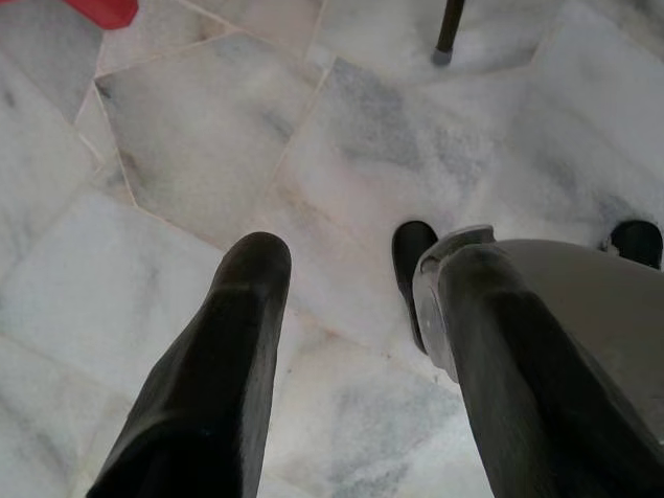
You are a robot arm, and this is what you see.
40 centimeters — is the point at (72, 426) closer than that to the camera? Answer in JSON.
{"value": false}
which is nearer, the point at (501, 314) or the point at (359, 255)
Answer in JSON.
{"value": "point at (501, 314)"}
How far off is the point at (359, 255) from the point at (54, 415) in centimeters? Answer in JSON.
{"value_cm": 56.5}
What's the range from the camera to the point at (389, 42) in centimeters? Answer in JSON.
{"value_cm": 60.5}
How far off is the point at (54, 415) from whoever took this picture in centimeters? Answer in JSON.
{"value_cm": 69.5}
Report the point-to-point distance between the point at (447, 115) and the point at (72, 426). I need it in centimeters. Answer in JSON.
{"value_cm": 76.6}
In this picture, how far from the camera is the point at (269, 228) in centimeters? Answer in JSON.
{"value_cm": 63.5}
